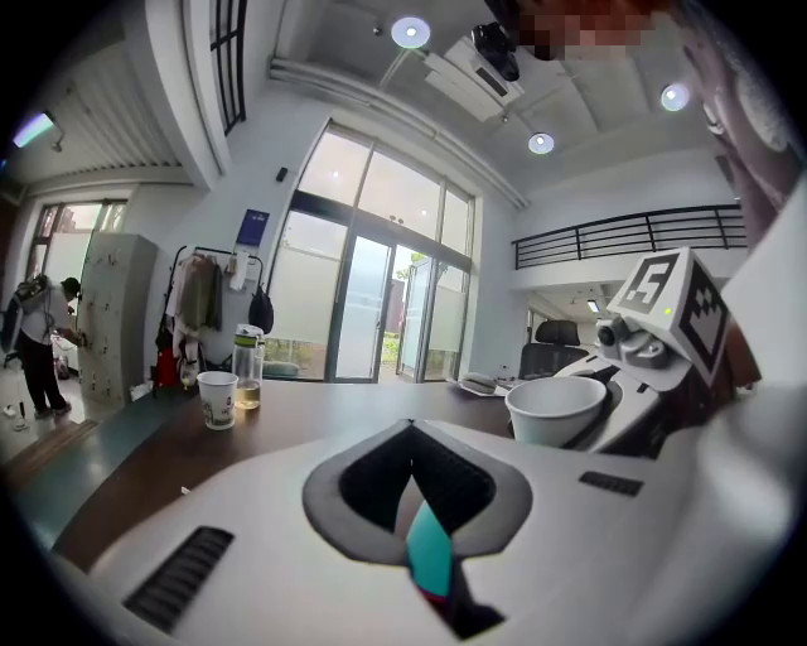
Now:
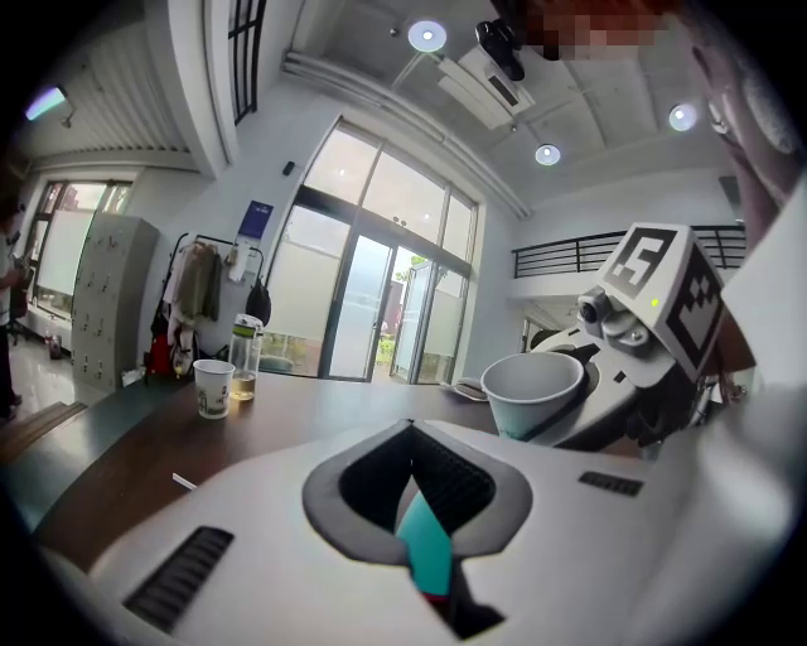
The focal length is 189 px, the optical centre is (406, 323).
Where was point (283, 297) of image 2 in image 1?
[284, 302]
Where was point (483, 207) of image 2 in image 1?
[480, 200]
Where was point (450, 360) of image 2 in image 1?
[456, 355]
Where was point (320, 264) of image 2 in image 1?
[320, 267]
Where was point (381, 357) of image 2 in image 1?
[386, 356]
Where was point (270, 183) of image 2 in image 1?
[264, 190]
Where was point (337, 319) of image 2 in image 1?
[340, 321]
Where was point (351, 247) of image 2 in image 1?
[349, 249]
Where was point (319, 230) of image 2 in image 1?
[317, 233]
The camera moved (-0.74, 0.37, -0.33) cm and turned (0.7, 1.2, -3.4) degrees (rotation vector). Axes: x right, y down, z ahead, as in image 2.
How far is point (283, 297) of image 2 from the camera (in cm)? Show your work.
In image 1: (284, 302)
Lens distortion: too large to triangulate
Depth: about 225.2 cm
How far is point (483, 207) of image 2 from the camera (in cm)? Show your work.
In image 1: (480, 200)
Lens distortion: too large to triangulate
Depth: about 384.7 cm
